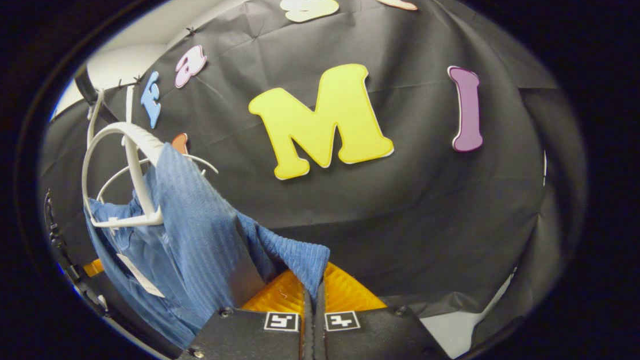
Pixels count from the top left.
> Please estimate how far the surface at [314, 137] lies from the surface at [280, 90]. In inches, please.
7.5 inches or so.
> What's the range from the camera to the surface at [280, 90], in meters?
About 0.457 meters.
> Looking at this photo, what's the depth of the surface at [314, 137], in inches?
18.3 inches from the camera.
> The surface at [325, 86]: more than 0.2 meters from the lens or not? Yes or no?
yes
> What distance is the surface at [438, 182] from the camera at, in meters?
About 0.445 meters.
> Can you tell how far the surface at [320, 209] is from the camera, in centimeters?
52.0 centimeters.
